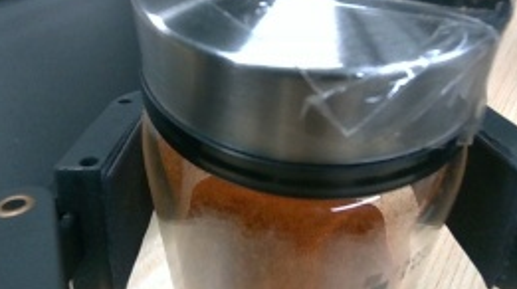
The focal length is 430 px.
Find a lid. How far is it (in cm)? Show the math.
Position in the image: (321, 18)
Edge pixels: (139, 37), (498, 37)
Span in the image = 498 − 139 = 359 px
Actual span ≈ 5.1 cm
Depth = focal length × actual span / span in the image = 430 × 5.1 / 359 = 6.1 cm
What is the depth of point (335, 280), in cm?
6.9
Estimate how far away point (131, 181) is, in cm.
8.1
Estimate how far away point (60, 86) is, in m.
0.266
